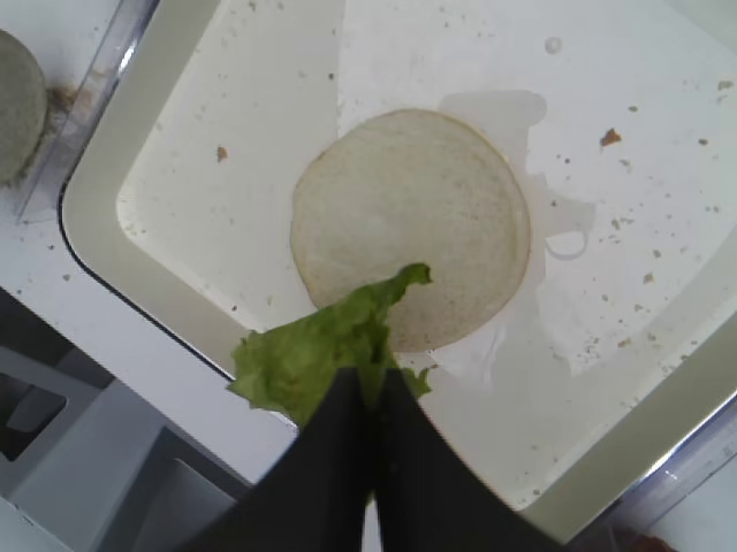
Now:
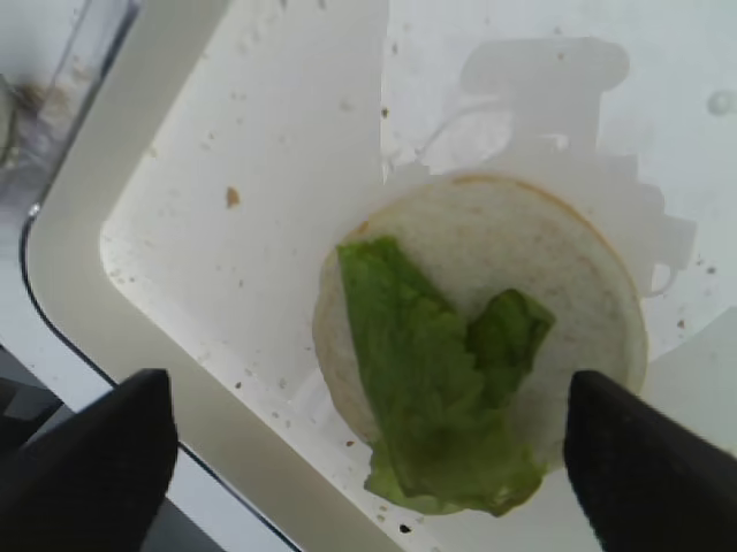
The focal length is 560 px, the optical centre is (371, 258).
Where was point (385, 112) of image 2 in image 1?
[331, 76]
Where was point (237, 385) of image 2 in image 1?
[234, 308]
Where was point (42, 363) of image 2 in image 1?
[64, 322]
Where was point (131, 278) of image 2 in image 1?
[143, 230]
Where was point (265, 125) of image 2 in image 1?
[244, 95]
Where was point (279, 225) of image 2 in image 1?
[259, 171]
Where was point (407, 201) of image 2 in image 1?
[351, 132]
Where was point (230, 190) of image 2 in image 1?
[220, 148]
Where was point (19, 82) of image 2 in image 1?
[51, 85]
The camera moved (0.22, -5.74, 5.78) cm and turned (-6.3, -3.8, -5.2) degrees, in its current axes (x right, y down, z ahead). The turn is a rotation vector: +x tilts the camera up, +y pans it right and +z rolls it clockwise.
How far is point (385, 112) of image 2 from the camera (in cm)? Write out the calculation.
In image 1: (331, 76)
Lens distortion: small
Without the rotation = (331, 76) rotated by (6.3, 3.8, 5.2) degrees = (387, 4)
Shift in y = 4 - 112 = -108 px
Pixels from centre = 4 - 258 = -254 px
Depth = (focal length * move down - pixels from centre * move ahead) / shift = (560 * (-5.74) - (-254) * 5.78) / (-108) = (-3214.4 - (-1468.12)) / (-108) = -1746.28 / (-108) = 16.2 cm
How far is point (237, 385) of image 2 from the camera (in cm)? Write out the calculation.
In image 1: (234, 308)
Lens distortion: small
Without the rotation = (234, 308) rotated by (6.3, 3.8, 5.2) degrees = (272, 235)
Shift in y = 235 - 385 = -150 px
Pixels from centre = 235 - 258 = -23 px
Depth = (focal length * move down - pixels from centre * move ahead) / shift = (560 * (-5.74) - (-23) * 5.78) / (-150) = (-3214.4 - (-132.94)) / (-150) = -3081.46 / (-150) = 20.5 cm
